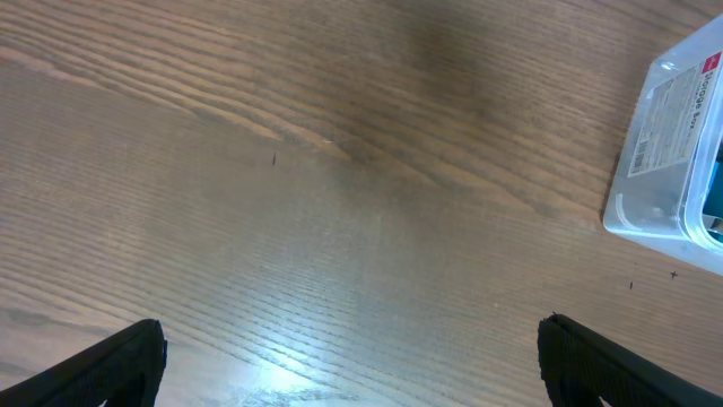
What's the distance from the claw tips to the container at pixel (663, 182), in cm?
About 25.5 centimeters.

